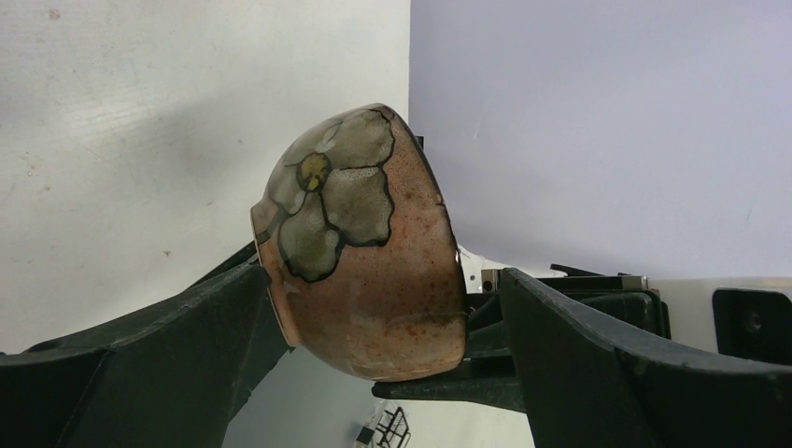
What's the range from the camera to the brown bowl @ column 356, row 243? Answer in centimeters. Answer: The brown bowl @ column 356, row 243 has a depth from the camera of 13.7 centimetres.
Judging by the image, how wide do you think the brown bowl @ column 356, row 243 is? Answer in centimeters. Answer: The brown bowl @ column 356, row 243 measures 6.9 centimetres across.
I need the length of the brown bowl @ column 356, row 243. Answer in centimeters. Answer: Measured end to end, the brown bowl @ column 356, row 243 is approximately 10.8 centimetres.
